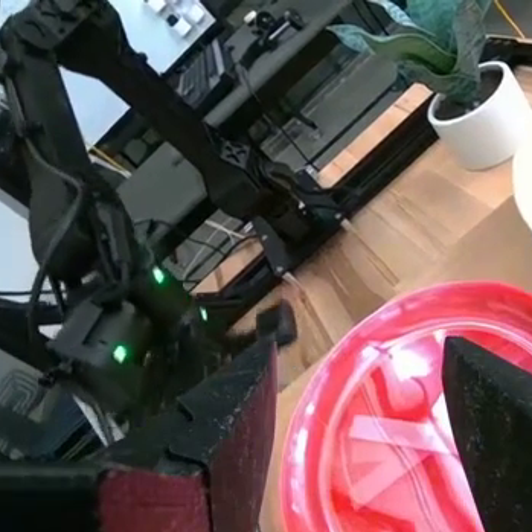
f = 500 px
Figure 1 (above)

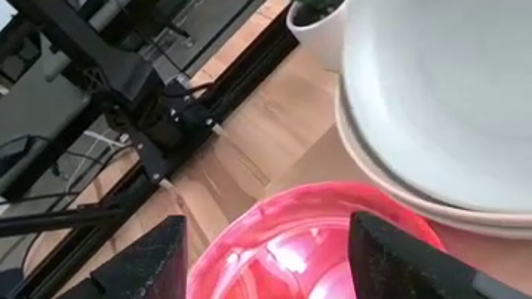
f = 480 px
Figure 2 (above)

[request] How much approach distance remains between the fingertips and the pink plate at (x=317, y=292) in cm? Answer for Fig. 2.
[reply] 10.4 cm.
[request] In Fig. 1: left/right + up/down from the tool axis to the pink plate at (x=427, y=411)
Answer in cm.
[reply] Right by 4.5 cm, then down by 9.0 cm.
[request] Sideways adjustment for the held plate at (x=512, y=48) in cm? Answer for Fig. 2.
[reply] Right by 14.0 cm.
